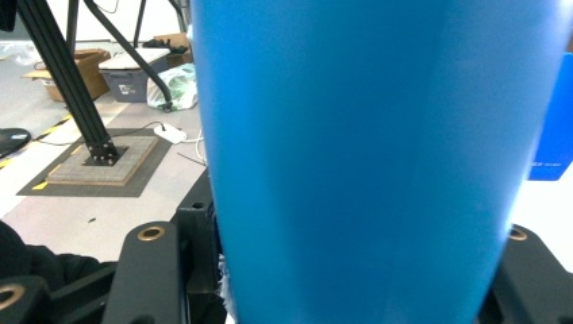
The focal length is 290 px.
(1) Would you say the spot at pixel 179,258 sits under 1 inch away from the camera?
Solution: No.
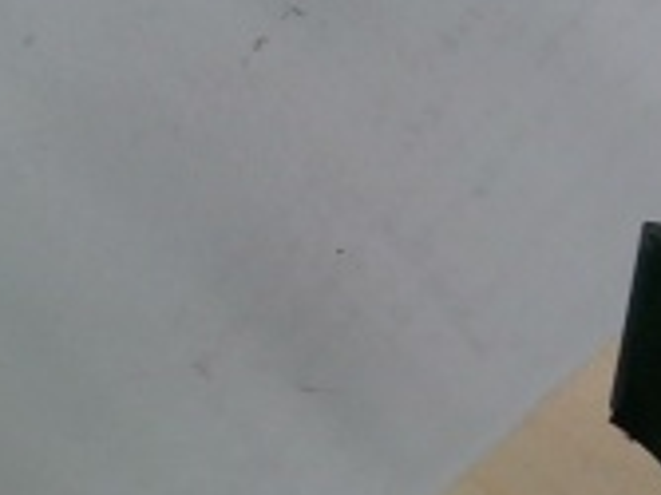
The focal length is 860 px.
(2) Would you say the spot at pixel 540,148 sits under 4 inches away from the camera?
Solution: No.
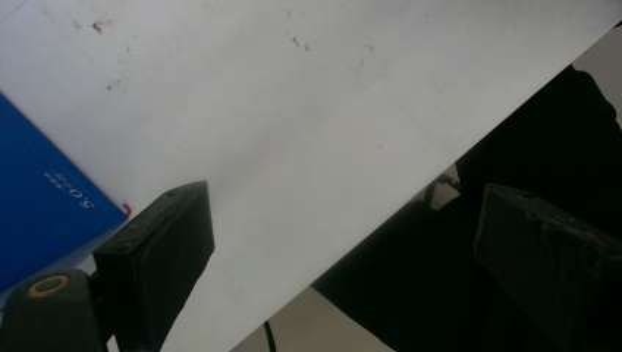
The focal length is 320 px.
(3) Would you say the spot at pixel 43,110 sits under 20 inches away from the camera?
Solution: Yes.
